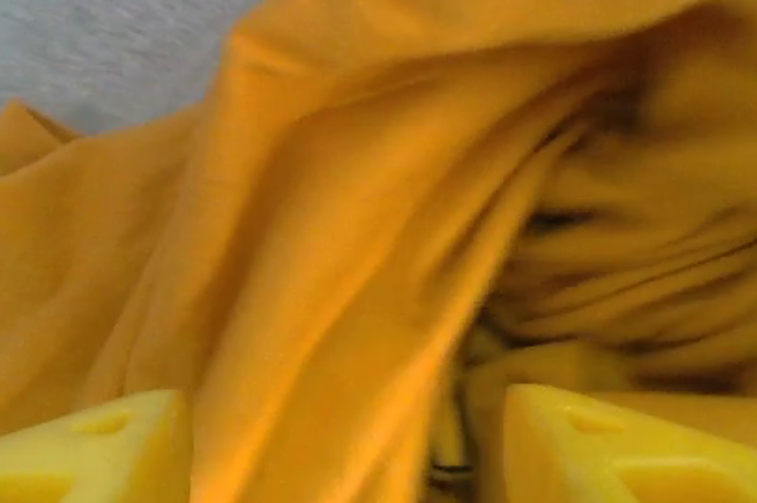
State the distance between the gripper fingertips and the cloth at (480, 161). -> 3.1 in
